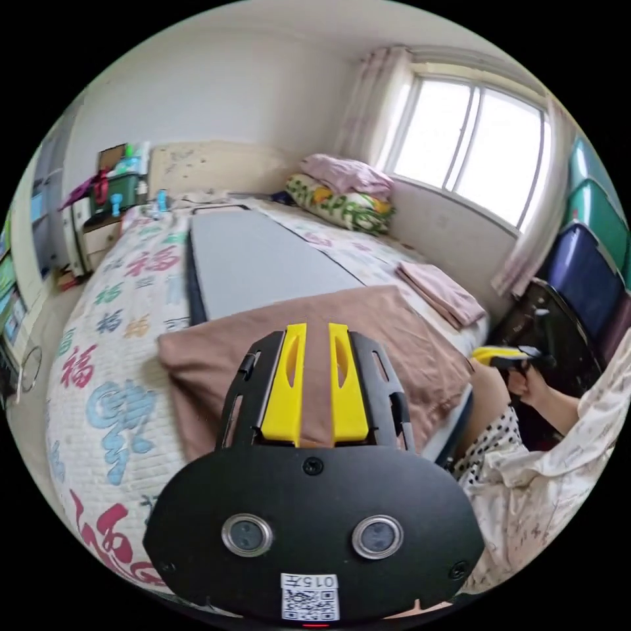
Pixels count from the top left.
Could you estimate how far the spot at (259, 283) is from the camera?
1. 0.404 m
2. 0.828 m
1.
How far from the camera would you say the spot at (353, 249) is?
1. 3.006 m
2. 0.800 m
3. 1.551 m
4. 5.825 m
2.
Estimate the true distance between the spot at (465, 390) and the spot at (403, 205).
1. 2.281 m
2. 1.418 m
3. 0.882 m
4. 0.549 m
2.
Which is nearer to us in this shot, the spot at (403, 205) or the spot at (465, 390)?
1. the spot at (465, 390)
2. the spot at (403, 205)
1.
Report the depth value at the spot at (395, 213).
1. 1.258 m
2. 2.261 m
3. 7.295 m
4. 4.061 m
1.
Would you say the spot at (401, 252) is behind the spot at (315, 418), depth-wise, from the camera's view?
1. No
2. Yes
2.
